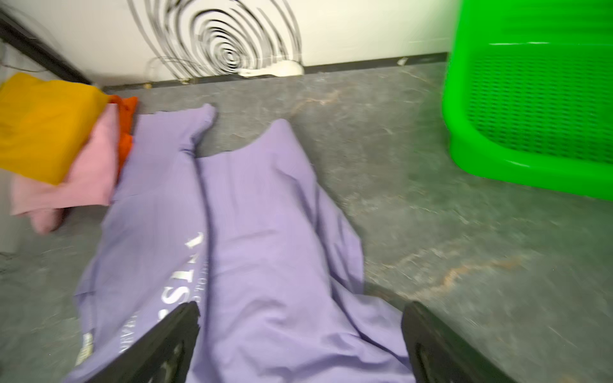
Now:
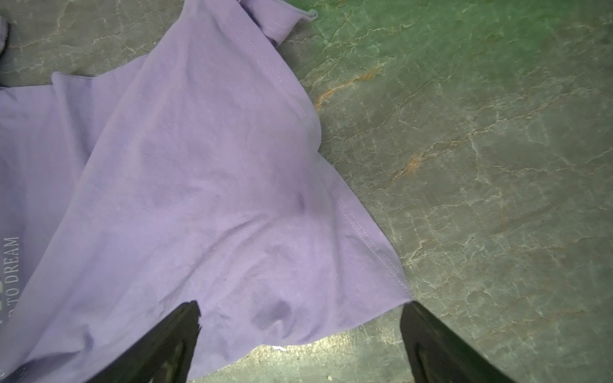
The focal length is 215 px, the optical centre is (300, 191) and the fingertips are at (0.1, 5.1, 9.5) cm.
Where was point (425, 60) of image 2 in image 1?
[581, 266]
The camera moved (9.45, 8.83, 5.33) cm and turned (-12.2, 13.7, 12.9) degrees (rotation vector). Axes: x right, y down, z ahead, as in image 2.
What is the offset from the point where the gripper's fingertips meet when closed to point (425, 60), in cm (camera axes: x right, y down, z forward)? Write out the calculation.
Same point in image 1: (581, 266)
Lens distortion: small, but non-square pixels can throw off triangulation
Depth ≈ 22.6 cm
Right of the camera ≈ 13.3 cm
Down from the camera ≈ -12.9 cm
Offset = (right, down, depth) − fingertips = (13.3, -12.9, 22.6) − (0.1, 5.1, 9.5) = (13.2, -18.0, 13.1) cm
Between the fingers? no
